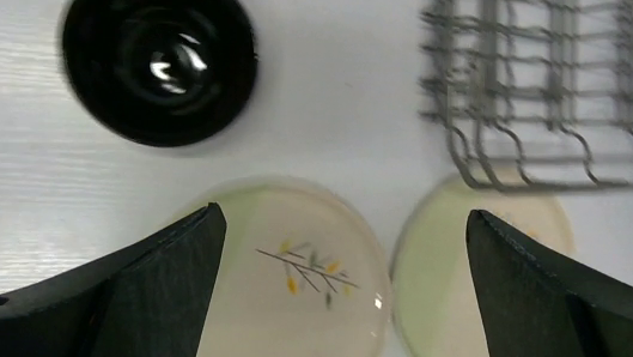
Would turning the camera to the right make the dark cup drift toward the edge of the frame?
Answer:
Yes.
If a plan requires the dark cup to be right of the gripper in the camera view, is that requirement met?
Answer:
No.
